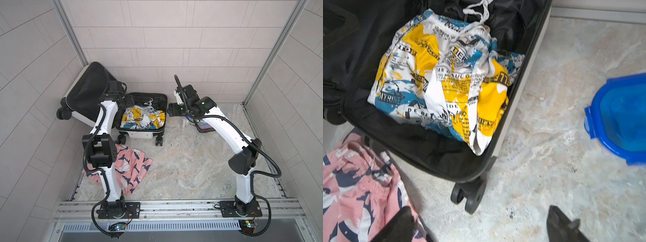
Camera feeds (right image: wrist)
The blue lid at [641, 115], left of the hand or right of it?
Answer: Right
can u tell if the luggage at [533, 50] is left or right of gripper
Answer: Right
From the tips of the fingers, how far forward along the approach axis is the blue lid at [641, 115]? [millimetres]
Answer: 111 millimetres
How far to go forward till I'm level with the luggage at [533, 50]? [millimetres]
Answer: 247 millimetres
